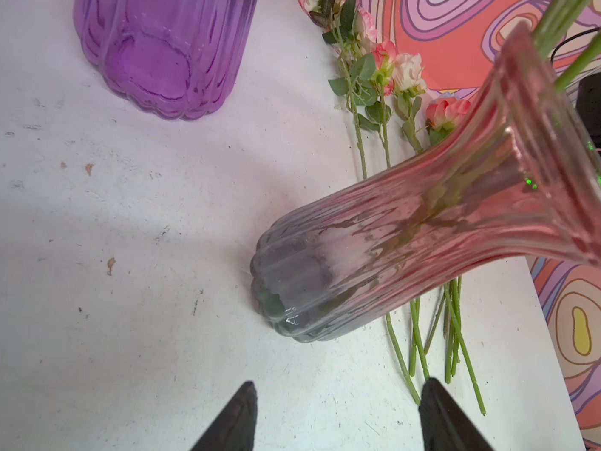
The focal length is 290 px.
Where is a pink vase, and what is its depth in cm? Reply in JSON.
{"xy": [435, 232], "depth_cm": 13.4}
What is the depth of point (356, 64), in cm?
41.5
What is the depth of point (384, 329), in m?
0.31
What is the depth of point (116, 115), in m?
0.21
